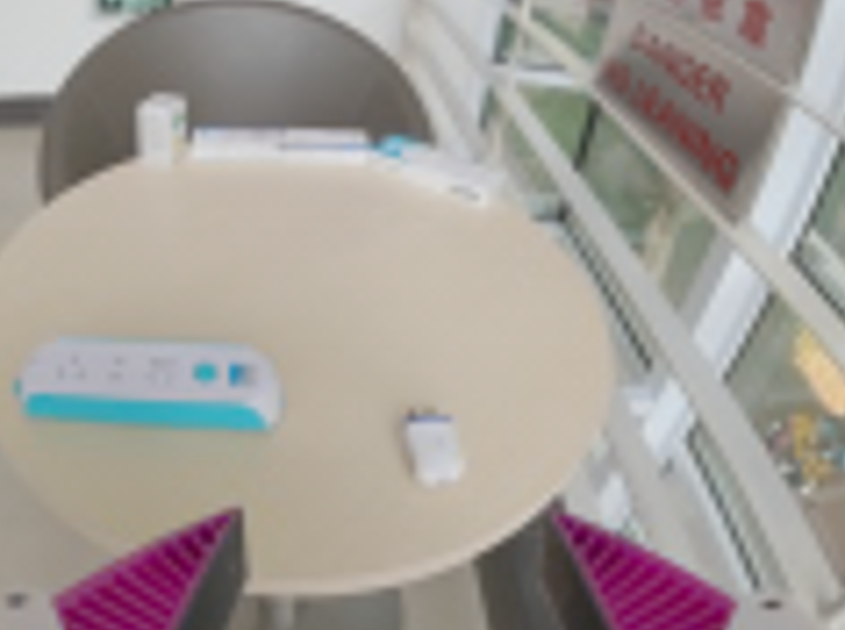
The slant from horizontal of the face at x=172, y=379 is 1°.
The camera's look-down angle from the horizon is 38°.
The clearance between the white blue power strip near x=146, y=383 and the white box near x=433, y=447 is 3.5 inches.
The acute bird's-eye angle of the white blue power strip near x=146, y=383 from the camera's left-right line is 9°.
